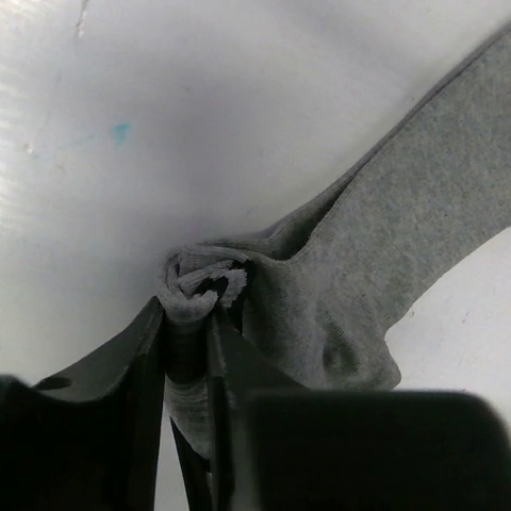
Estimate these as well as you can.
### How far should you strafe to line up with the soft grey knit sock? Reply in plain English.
For the soft grey knit sock: 4.4 in to the right.

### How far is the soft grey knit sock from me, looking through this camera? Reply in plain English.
6.8 in from the camera.

